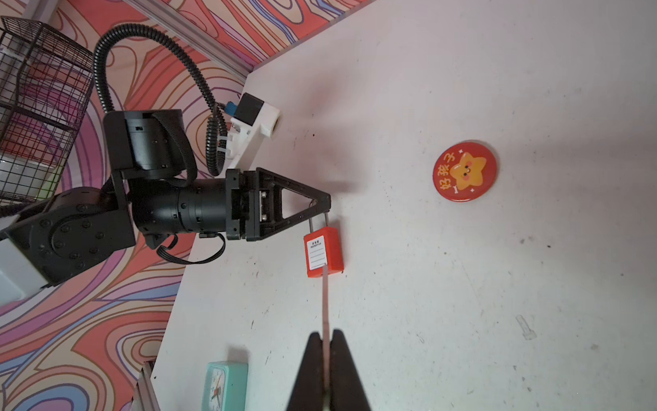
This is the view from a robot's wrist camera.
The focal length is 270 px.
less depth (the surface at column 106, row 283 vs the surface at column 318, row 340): the surface at column 318, row 340
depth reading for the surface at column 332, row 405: 6.6 centimetres
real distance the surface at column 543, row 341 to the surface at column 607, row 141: 12.6 centimetres
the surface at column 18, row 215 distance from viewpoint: 23.2 centimetres
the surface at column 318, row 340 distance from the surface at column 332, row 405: 2.3 centimetres
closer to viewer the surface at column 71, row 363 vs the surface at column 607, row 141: the surface at column 607, row 141
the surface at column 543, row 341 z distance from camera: 17.4 centimetres
